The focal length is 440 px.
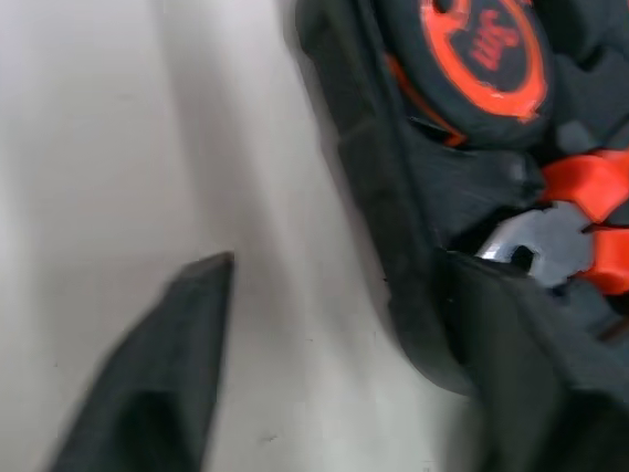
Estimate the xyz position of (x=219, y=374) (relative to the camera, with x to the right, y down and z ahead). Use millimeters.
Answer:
(-21, 30, 93)

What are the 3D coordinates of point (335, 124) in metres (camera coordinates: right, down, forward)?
(0.006, -0.030, 0.118)

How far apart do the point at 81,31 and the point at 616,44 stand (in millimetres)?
159

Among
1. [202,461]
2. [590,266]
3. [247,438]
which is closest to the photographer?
[202,461]

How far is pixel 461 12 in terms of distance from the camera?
0.376 feet

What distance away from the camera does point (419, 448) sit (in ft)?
0.39

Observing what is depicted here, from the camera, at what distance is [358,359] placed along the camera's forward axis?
0.384 ft

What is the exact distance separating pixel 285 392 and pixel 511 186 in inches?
3.21

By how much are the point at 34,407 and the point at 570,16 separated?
0.584 ft

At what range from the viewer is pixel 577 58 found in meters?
0.14

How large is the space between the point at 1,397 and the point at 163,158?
0.06 meters

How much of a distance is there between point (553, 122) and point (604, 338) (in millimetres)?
64

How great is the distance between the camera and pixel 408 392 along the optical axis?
0.12m

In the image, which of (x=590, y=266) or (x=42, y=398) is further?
(x=590, y=266)

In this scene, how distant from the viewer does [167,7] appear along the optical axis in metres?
0.11

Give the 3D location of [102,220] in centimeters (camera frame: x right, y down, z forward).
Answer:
(-4.8, -0.4, 9.7)

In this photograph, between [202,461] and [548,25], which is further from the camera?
[548,25]

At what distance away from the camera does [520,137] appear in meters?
0.12

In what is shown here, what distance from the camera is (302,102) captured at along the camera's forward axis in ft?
0.41

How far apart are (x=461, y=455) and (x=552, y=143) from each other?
0.10 metres

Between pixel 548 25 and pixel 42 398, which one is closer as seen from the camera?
pixel 42 398

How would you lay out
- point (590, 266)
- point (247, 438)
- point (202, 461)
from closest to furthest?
point (202, 461)
point (247, 438)
point (590, 266)

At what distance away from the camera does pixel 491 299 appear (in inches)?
3.35
